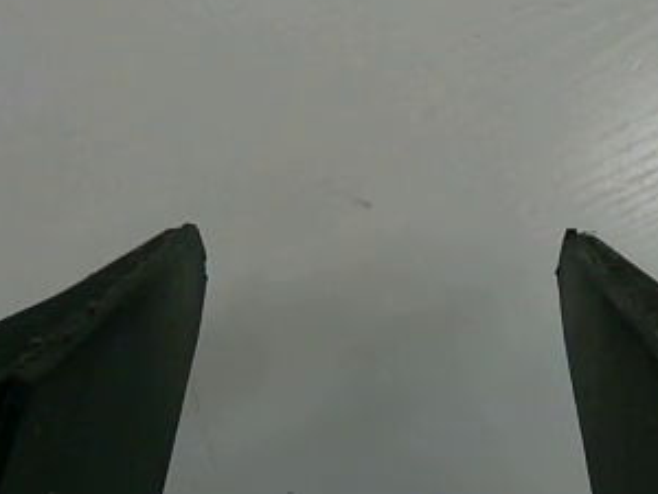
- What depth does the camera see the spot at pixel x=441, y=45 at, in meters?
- The depth is 0.243 meters.
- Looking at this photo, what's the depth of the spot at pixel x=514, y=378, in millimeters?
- Close to 238 millimeters.
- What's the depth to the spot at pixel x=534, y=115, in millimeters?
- Close to 237 millimeters.
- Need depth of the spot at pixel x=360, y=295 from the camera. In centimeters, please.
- That's 24.8 centimeters.
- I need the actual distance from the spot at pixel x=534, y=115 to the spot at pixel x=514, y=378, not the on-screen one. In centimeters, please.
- About 7.3 centimeters, straight-line.
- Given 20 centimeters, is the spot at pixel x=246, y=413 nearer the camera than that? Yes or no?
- no
